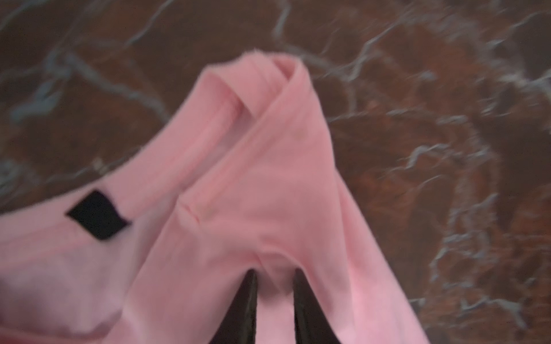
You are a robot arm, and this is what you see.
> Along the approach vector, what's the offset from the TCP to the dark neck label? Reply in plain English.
Along the gripper's pointing direction, the dark neck label lies ahead of the fingertips by 0.013 meters.
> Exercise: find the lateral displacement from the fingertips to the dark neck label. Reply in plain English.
Centering the tool tip on the dark neck label calls for a sideways translation of 0.084 meters to the left.
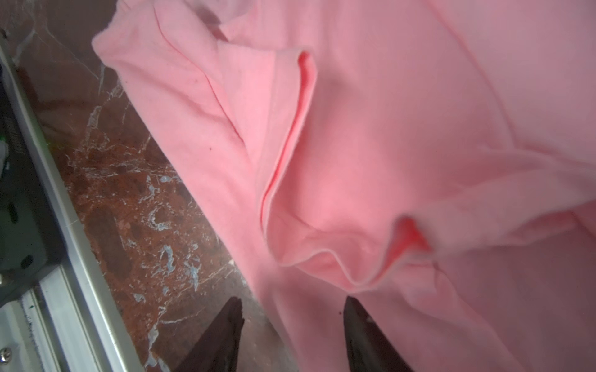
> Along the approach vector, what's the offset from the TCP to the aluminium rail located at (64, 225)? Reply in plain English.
Along the gripper's pointing direction, the aluminium rail located at (64, 225) lies ahead of the fingertips by 0.062 meters.
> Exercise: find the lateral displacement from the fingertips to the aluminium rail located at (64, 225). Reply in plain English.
Centering the tool tip on the aluminium rail located at (64, 225) calls for a sideways translation of 0.160 meters to the left.
